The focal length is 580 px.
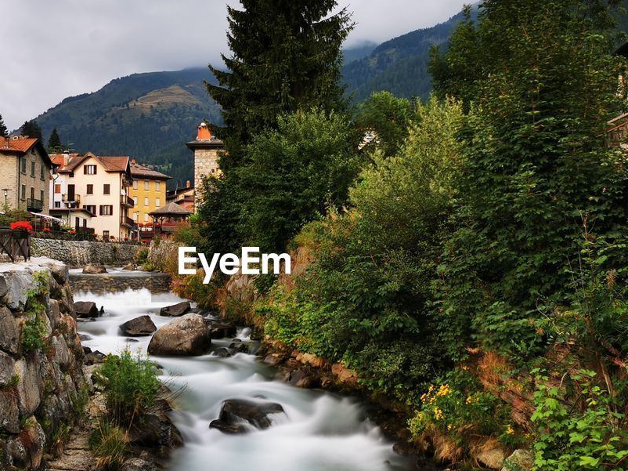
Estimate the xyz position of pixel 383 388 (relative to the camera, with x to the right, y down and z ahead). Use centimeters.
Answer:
(164, 362, 1365)

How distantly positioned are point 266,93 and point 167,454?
2241cm

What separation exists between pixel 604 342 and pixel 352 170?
1586 cm

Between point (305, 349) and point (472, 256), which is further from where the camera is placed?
point (305, 349)

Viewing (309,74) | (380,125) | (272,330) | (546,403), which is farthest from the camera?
(380,125)

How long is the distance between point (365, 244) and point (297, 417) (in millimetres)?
4739

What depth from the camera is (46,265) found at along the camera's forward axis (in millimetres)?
15189

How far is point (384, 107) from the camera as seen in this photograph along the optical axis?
43981 mm

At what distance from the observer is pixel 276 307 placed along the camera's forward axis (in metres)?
20.6

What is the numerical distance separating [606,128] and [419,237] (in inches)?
199

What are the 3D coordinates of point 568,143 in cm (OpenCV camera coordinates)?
(477, -172, 1104)

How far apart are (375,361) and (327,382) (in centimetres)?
253

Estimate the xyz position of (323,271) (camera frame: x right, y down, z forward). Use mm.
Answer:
(284, 1058, 16902)

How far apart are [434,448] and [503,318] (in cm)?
316

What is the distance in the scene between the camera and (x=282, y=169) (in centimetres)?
2429

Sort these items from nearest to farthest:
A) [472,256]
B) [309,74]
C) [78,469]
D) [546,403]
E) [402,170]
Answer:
[546,403] → [78,469] → [472,256] → [402,170] → [309,74]

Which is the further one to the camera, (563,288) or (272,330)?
(272,330)

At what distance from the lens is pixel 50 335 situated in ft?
38.8

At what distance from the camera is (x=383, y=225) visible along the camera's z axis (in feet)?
50.1

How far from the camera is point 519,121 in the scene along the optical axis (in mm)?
11651

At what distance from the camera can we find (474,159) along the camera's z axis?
12.3m

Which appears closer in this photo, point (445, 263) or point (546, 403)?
point (546, 403)

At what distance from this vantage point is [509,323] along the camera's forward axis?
10.4 metres
